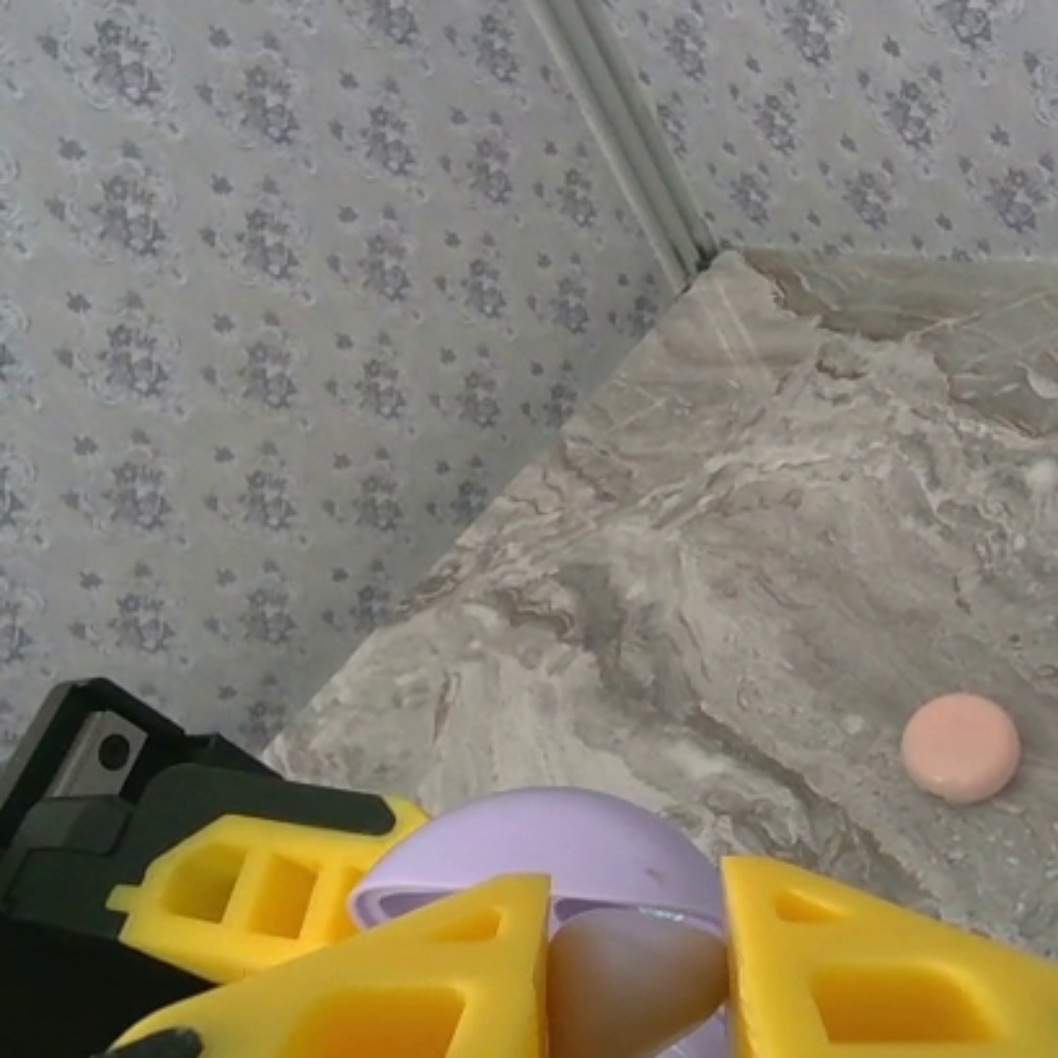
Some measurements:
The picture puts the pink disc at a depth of 42.9 cm.
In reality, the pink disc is 5.0 cm wide.
